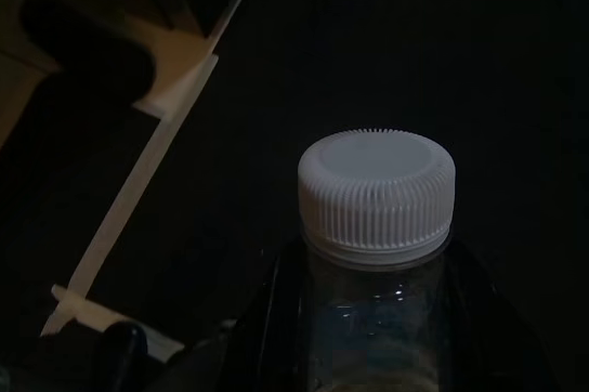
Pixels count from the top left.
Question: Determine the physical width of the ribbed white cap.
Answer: It measures about 27 mm.

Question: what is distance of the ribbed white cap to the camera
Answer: Estimated at 67 mm.

